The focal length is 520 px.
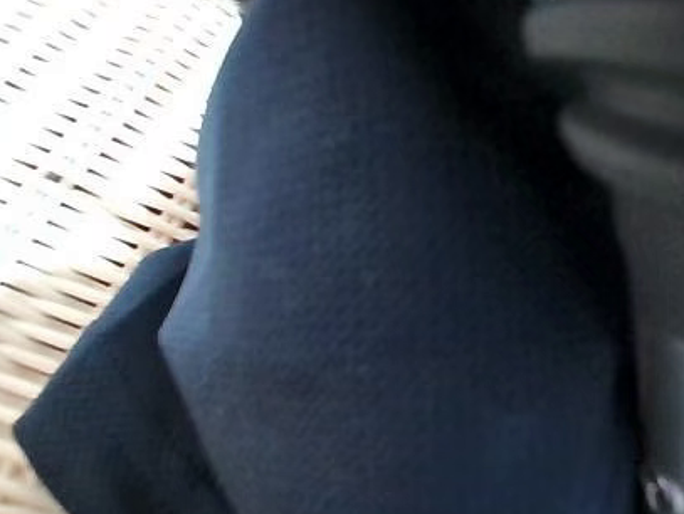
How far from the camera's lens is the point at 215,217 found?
0.081 m

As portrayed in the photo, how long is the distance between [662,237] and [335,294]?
0.136 feet

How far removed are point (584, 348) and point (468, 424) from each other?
20 mm

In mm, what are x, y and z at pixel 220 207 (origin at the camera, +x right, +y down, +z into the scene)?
(-17, -7, 80)

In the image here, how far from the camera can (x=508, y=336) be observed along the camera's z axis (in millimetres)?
69

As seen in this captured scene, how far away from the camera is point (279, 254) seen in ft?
0.242

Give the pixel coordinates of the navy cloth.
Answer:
[357,353]

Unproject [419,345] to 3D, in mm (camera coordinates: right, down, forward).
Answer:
(10, 12, 69)

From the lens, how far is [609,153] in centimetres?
5.9

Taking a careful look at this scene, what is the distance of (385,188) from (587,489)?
0.176 ft

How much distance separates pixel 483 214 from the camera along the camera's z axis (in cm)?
6.9

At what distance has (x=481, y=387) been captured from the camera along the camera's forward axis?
68 millimetres

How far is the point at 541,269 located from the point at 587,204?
0.011 m

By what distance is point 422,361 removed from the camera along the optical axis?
6.9cm

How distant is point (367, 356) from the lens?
7.0 cm
